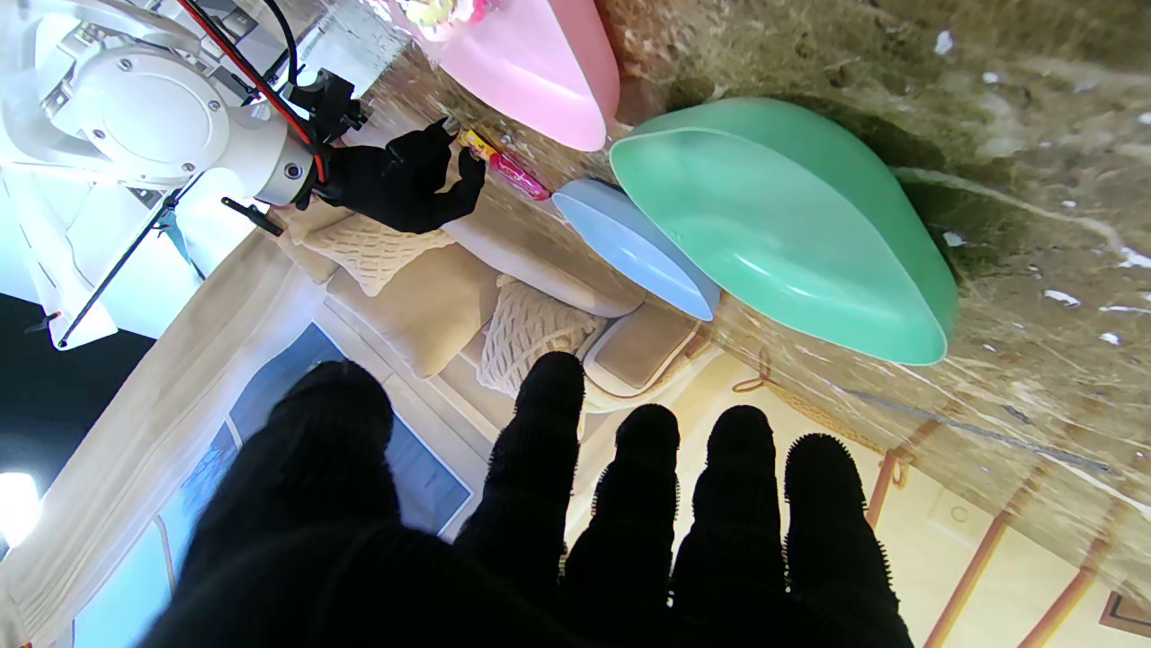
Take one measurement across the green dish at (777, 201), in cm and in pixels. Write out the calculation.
Actual size ~ 12.1 cm
Edge pixels: (674, 112), (946, 350)
Size in pixels = sqrt((946 - 674)**2 + (350 - 112)**2) = 361 px
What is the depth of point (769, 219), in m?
0.207
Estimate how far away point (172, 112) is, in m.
0.310
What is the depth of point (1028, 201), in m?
0.119
